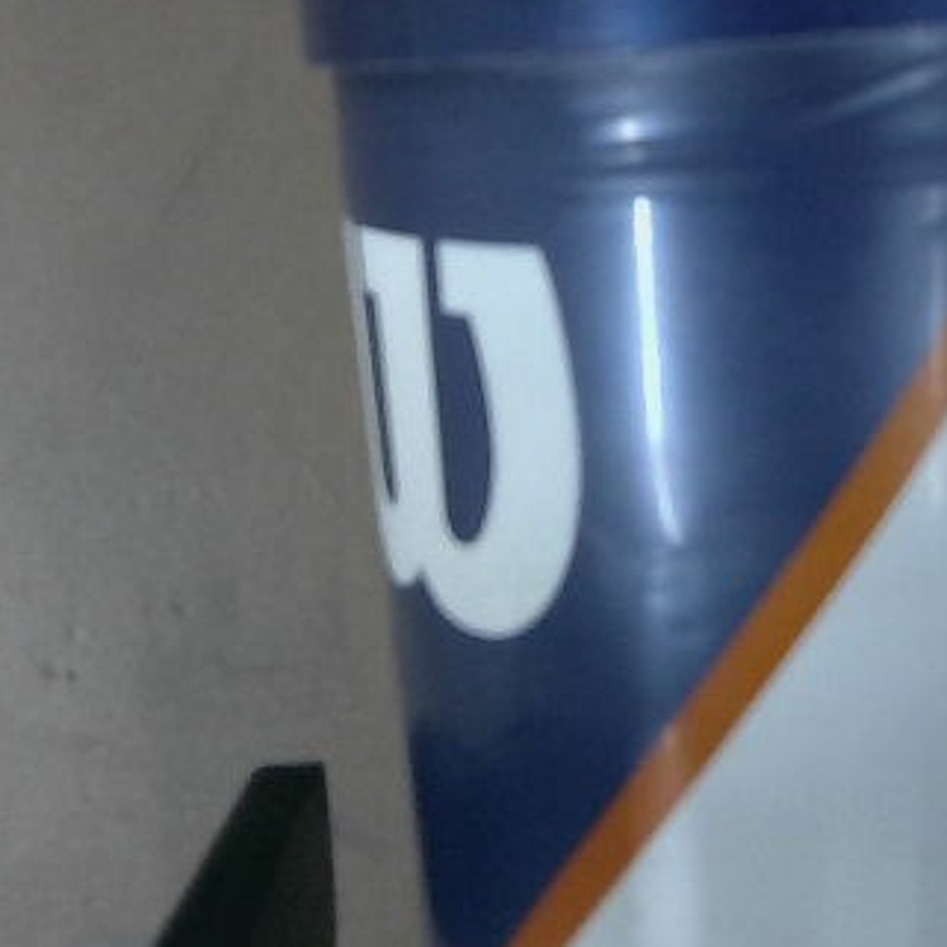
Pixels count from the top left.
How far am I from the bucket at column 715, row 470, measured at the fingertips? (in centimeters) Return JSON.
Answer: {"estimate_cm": 8.1}
